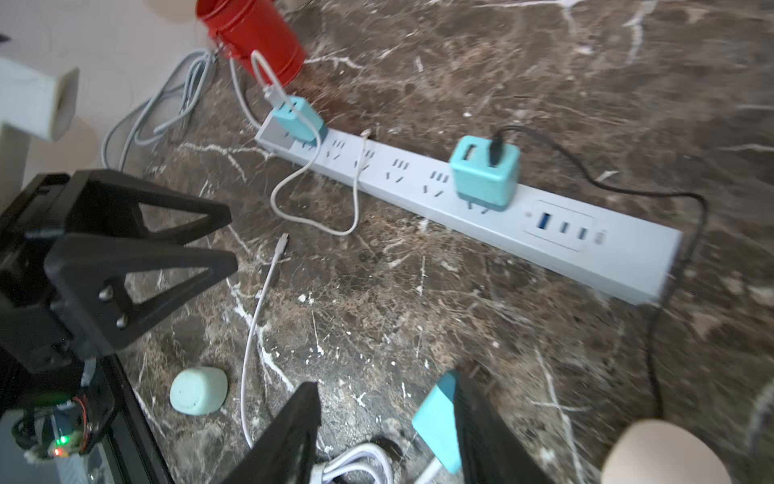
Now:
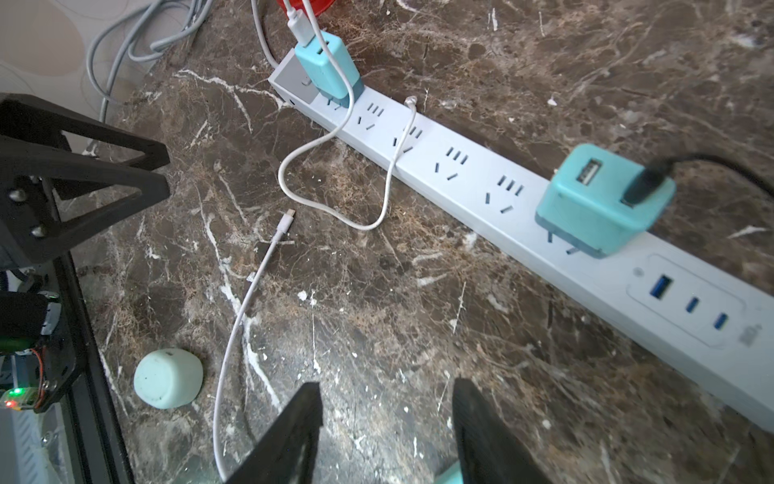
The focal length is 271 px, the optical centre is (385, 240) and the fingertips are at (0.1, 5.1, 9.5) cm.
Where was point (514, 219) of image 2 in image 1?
[445, 199]
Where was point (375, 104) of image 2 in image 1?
[338, 140]
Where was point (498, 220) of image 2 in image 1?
[434, 202]
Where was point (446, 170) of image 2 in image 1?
[394, 176]
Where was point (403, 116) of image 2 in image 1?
[359, 144]
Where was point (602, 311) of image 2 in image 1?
[514, 249]
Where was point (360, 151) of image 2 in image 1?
[332, 177]
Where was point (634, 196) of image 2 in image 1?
[494, 160]
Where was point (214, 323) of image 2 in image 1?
[232, 339]
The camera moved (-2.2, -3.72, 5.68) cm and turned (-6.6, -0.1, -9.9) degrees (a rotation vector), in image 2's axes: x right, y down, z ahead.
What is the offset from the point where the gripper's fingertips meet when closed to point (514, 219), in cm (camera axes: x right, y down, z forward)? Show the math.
Same point in image 1: (445, 199)
Lens distortion: small
Without the rotation = (445, 199) rotated by (6.6, 0.1, 9.9) degrees = (456, 178)
Disparity in x = 456 - 514 = -58 px
Pixels from centre = 456 - 385 = 71 px
Depth = (focal length * move right - pixels from centre * move ahead) / disparity = (271 * (-2.2) - 71 * 5.68) / (-58) = (-596.2 - 403.28) / (-58) = -999.48 / (-58) = 17.2 cm
Right of the camera = (x - centre x) * depth / focal length = (514 - 385) * 17.2 / 271 = 8.2 cm
Down from the camera = (y - centre y) * depth / focal length = (219 - 240) * 17.2 / 271 = -1.3 cm
Offset = (right, down, depth) - fingertips = (8.2, -1.3, 17.2) - (0.1, 5.1, 9.5) = (8.1, -6.4, 7.7) cm
Is that point where the fingertips would close? no
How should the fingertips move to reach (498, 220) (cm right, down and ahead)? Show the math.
Same point in image 1: (434, 202)
Lens distortion: small
Without the rotation = (434, 202) rotated by (6.6, 0.1, 9.9) degrees = (444, 179)
Disparity in x = 444 - 498 = -54 px
Pixels from centre = 444 - 385 = 59 px
Depth = (focal length * move right - pixels from centre * move ahead) / disparity = (271 * (-2.2) - 59 * 5.68) / (-54) = (-596.2 - 335.12) / (-54) = -931.32 / (-54) = 17.2 cm
Right of the camera = (x - centre x) * depth / focal length = (498 - 385) * 17.2 / 271 = 7.2 cm
Down from the camera = (y - centre y) * depth / focal length = (220 - 240) * 17.2 / 271 = -1.3 cm
Offset = (right, down, depth) - fingertips = (7.2, -1.3, 17.2) - (0.1, 5.1, 9.5) = (7.1, -6.4, 7.7) cm
Is that point where the fingertips would close? no
